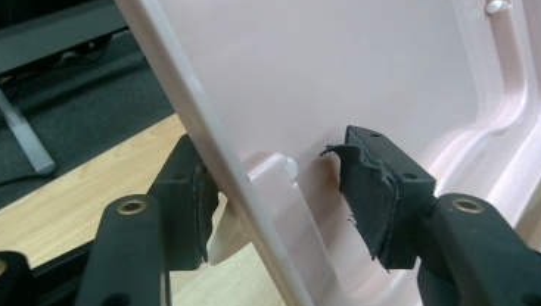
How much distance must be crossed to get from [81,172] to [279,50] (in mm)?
301

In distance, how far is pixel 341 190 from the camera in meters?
0.125

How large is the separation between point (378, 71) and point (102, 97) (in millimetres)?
1682

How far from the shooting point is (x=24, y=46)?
128.8 centimetres

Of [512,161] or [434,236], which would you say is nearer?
[434,236]

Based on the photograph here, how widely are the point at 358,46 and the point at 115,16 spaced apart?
1.716m

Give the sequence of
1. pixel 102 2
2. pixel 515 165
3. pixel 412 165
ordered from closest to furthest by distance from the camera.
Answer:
pixel 412 165 < pixel 515 165 < pixel 102 2

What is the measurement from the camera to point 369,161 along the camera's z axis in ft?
0.317

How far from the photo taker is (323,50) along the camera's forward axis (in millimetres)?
133

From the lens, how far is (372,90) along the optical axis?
0.501ft

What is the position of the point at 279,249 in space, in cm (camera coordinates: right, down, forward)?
(0.2, 2.7, 8.9)

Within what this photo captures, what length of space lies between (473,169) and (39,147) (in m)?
1.524

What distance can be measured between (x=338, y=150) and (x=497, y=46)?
0.162 m

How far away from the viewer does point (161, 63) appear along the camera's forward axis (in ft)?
0.267

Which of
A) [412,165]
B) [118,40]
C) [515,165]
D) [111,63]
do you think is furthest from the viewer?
[118,40]

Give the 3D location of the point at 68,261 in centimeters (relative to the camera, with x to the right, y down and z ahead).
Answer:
(-4.3, 2.3, 6.6)

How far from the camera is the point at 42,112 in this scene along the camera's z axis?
4.863 feet

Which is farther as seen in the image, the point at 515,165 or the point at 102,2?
the point at 102,2

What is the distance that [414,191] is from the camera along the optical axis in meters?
0.080

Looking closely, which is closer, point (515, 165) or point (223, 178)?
point (223, 178)

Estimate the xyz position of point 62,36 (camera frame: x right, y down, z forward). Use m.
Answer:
(-0.924, -0.521, 1.391)

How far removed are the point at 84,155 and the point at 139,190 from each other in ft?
3.813

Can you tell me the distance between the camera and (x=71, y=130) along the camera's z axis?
1.393m
